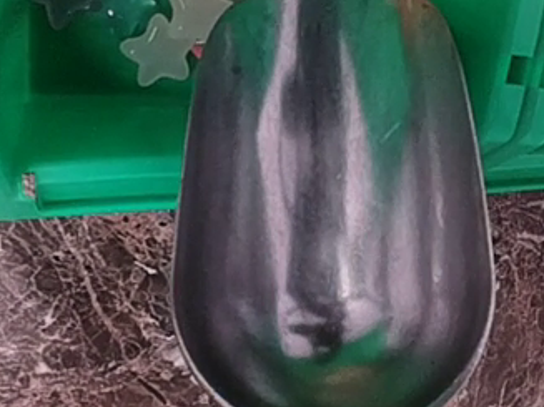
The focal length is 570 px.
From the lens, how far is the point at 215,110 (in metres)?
0.093

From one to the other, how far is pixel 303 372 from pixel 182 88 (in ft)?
0.351

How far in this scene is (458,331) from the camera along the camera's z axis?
8.2 cm

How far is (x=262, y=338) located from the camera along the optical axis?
0.079 meters

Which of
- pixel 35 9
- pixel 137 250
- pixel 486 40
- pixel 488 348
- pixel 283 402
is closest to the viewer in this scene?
pixel 283 402

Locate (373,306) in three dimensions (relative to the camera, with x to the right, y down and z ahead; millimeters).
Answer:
(14, 15, 80)

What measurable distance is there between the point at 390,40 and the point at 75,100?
0.096 m

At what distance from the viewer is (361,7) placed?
0.092m

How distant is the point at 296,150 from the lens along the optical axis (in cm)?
8.6

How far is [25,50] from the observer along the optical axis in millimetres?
136

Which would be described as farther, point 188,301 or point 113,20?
point 113,20

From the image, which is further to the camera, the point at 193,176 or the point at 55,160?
the point at 55,160

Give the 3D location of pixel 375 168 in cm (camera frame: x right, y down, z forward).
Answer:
(1.6, -0.5, 8.5)

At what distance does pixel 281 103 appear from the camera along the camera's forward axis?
0.088 metres

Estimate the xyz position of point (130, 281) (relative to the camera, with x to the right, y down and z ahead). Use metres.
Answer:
(-0.049, 0.027, 0.191)

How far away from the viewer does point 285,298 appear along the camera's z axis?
0.080m

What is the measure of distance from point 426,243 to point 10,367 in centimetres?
16.4

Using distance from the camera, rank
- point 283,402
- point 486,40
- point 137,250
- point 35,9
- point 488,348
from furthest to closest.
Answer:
point 488,348, point 137,250, point 35,9, point 486,40, point 283,402

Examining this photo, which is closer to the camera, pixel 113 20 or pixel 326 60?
pixel 326 60

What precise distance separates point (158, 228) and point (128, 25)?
0.068 m

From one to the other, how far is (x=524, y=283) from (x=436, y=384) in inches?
8.32

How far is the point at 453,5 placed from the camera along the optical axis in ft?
0.411

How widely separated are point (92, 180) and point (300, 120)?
0.215 feet
